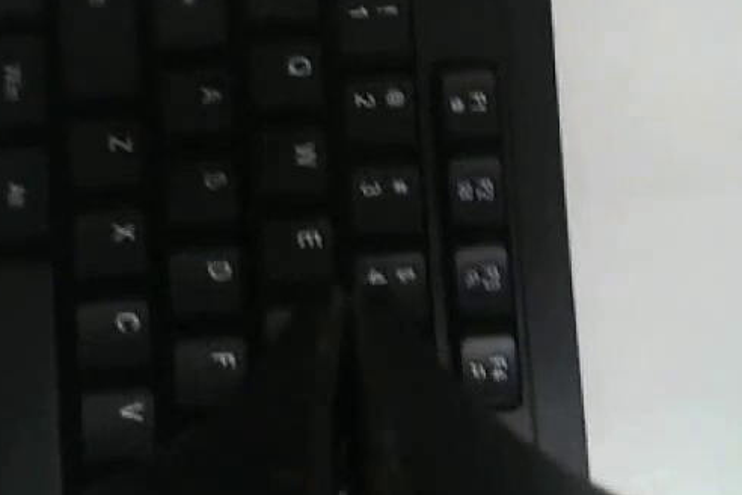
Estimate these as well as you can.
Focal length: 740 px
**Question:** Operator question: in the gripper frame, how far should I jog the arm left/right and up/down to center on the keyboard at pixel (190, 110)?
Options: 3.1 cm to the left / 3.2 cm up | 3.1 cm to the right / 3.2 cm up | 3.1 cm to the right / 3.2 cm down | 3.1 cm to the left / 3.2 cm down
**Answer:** 3.1 cm to the left / 3.2 cm up

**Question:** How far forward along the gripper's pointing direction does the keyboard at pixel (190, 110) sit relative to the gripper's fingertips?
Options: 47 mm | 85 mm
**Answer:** 47 mm

